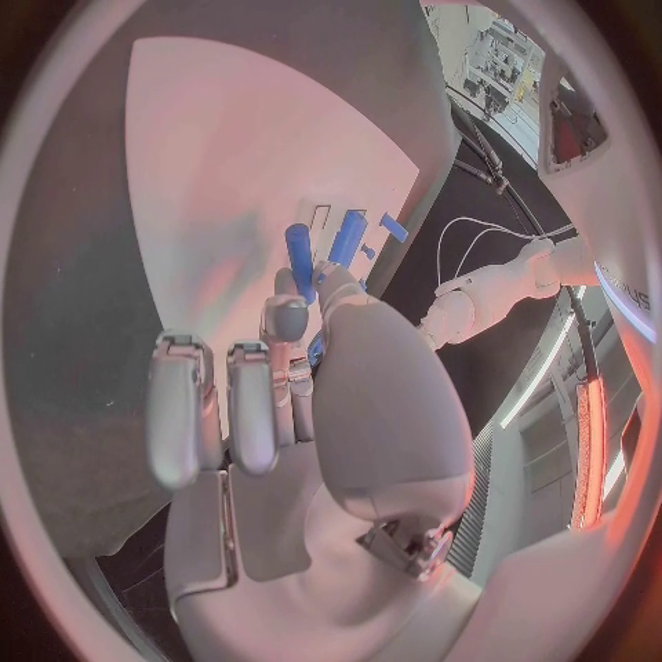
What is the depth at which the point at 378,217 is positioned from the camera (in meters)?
0.25

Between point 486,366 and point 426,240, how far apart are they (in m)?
0.68

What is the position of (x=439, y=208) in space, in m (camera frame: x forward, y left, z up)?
(0.576, -0.442, 0.374)

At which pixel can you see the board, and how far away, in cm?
(235, 207), 9.3 cm

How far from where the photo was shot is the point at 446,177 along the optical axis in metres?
0.48

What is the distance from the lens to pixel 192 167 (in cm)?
6.1

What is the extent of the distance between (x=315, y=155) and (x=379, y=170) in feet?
0.37

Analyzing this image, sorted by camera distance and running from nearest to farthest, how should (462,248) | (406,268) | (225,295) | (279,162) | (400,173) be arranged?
(279,162) < (225,295) < (400,173) < (462,248) < (406,268)

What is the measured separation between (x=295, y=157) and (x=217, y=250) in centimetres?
7.0

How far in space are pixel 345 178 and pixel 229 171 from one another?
0.362ft

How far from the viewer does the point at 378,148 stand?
15.3 cm

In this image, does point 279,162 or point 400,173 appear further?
point 400,173

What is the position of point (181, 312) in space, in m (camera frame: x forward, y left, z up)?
(0.101, 0.095, 0.009)

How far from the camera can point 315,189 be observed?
0.434 ft

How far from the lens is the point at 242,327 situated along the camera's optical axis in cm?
16.4

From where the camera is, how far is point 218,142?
0.207ft

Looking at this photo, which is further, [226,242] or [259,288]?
[259,288]

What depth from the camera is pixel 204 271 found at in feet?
0.33
